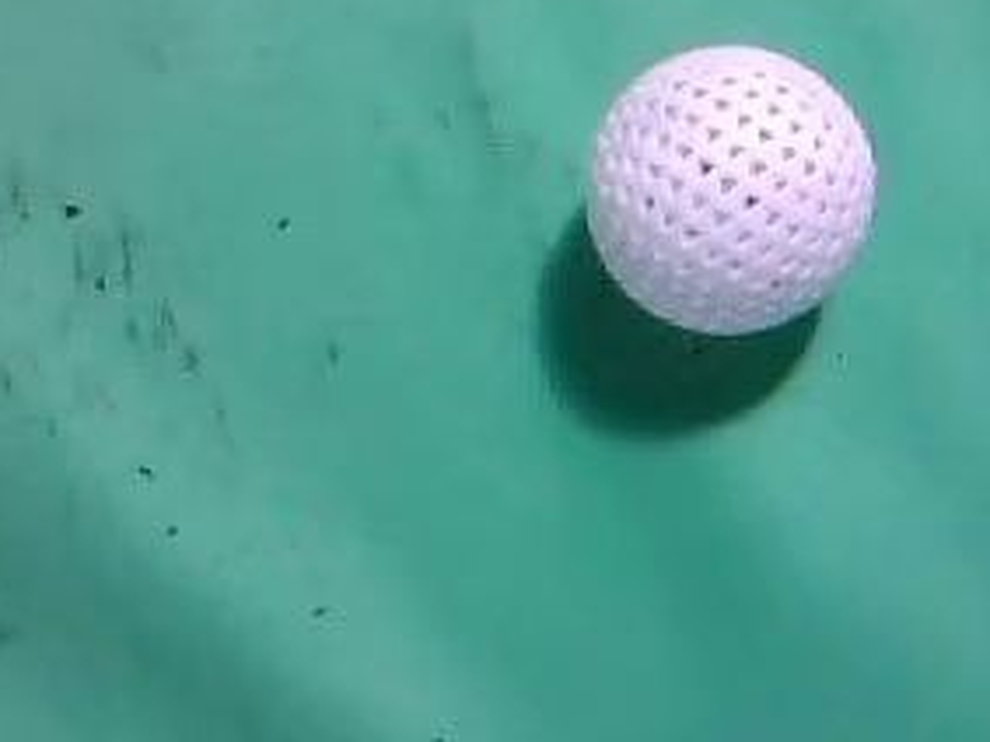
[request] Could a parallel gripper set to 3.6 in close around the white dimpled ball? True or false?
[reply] True.
